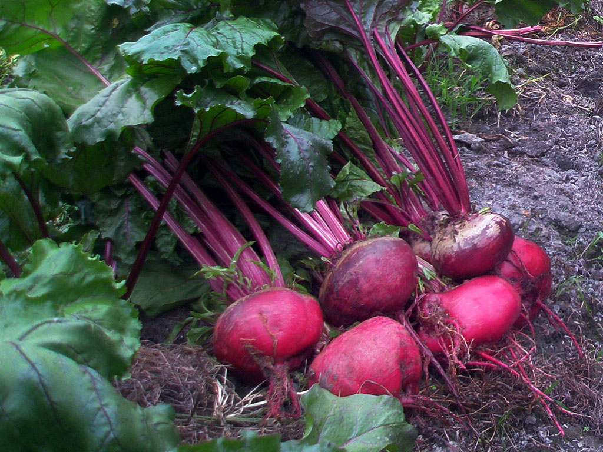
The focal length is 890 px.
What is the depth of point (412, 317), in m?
0.820
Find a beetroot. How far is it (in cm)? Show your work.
Position in the image: (370, 361)
Opposite edges: (309, 371), (419, 354)
Size in the image = sqrt((419 - 309)^2 + (371 - 354)^2) = 111 px
Real size ≈ 9.2 cm
Depth = focal length * real size / size in the image = 890 * 9.2 / 111 = 73.8 cm
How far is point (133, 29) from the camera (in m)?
0.896
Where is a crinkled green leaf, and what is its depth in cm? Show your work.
Position in the image: (118, 108)
Opposite edges: (72, 133), (176, 78)
Size in the image = sqrt((176 - 72)^2 + (133 - 78)^2) = 118 px
Real size ≈ 10.1 cm
Depth = focal length * real size / size in the image = 890 * 10.1 / 118 = 76.2 cm
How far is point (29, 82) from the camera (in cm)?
86.0
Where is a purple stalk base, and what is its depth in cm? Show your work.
Position in the image: (165, 203)
Opposite edges: (122, 296), (241, 119)
Size in the image = sqrt((241 - 122)^2 + (296 - 119)^2) = 213 px
Real size ≈ 19.3 cm
Depth = focal length * real size / size in the image = 890 * 19.3 / 213 = 80.6 cm
